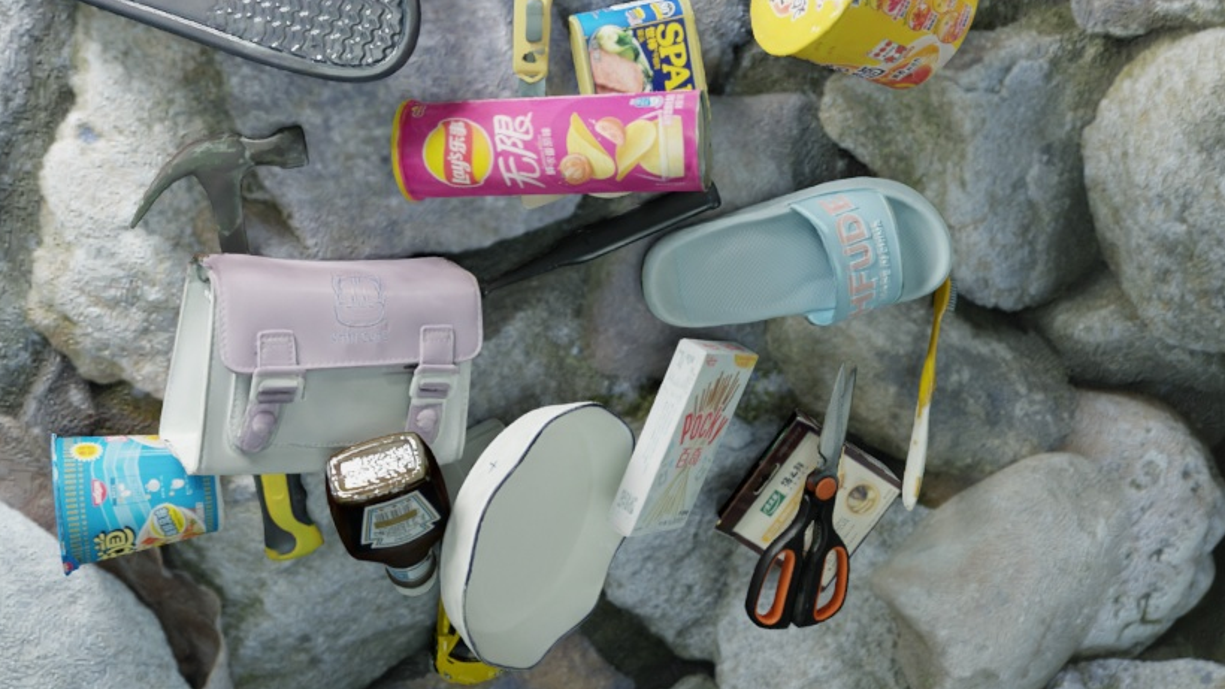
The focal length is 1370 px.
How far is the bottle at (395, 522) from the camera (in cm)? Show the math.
Edges: (403, 432), (403, 592)
Real span across the view ≈ 11.4 cm
Span in pixels = 592 − 432 = 160 px
Depth = focal length × real span / span in pixels = 1370 × 11.4 / 160 = 97.6 cm
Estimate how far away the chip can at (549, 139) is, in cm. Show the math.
Edges: (391, 151), (706, 141)
Real span across the view ≈ 21.4 cm
Span in pixels = √((706 − 391)² + (151 − 141)²) = 315 px
Depth = focal length × real span / span in pixels = 1370 × 21.4 / 315 = 93.1 cm
